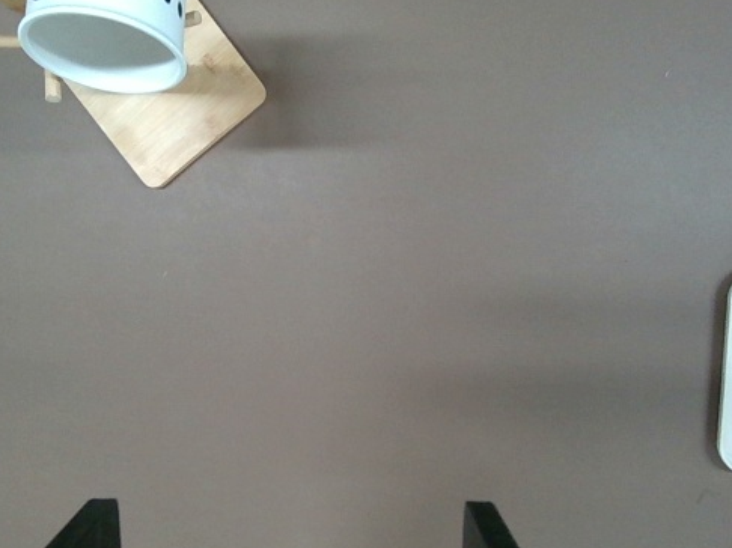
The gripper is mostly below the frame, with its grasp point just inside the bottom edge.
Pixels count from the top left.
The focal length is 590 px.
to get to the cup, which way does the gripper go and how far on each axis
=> Left: 0.123 meters, up: 0.213 meters and forward: 0.194 meters
